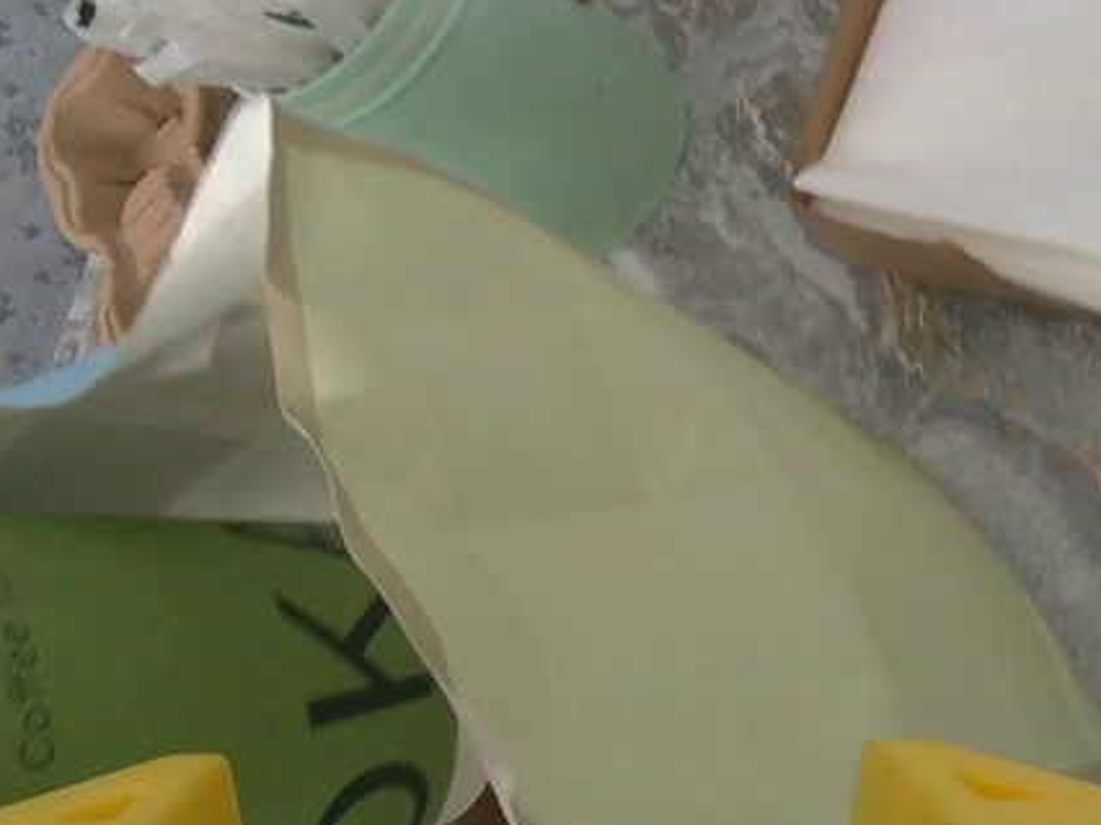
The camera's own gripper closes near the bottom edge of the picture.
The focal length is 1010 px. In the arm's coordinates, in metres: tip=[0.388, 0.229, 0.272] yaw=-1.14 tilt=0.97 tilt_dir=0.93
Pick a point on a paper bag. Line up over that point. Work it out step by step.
Paper bag: at (158, 422)
Spot straight below the gripper: (1046, 784)
Error right in the picture ≈ -0.079 m
Error up in the picture ≈ 0.056 m
Picture right, in the arm's axes = (cos(yaw), sin(yaw)) = (cos(-1.14), sin(-1.14)) = (0.418, -0.909)
Picture up, in the arm's axes = (-sin(yaw), cos(yaw)) = (0.909, 0.418)
Move = error right * picture right + error up * picture up = -0.079 * (0.418, -0.909) + 0.056 * (0.909, 0.418) = (0.018, 0.095) m
New position = tip + move = (0.388, 0.229) + (0.018, 0.095) = (0.406, 0.324) m
Length of the move = sqrt(0.018^2 + 0.095^2) = 0.097 m
Lined up before the move (within 0.02 m)? 0.097 >= 0.02, so no
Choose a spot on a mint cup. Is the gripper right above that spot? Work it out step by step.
Mint cup: at (497, 78)
Spot straight below the gripper: (1046, 784)
Error right in the picture ≈ -0.107 m
Error up in the picture ≈ 0.221 m
Picture right, in the arm's axes = (cos(yaw), sin(yaw)) = (cos(-1.14), sin(-1.14)) = (0.418, -0.909)
Picture up, in the arm's axes = (-sin(yaw), cos(yaw)) = (0.909, 0.418)
Move = error right * picture right + error up * picture up = -0.107 * (0.418, -0.909) + 0.221 * (0.909, 0.418) = (0.156, 0.190) m
New position = tip + move = (0.388, 0.229) + (0.156, 0.190) = (0.544, 0.419) m
Length of the move = sqrt(0.156^2 + 0.190^2) = 0.246 m
Lined up (within 0.02 m)? 0.246 >= 0.02, so no
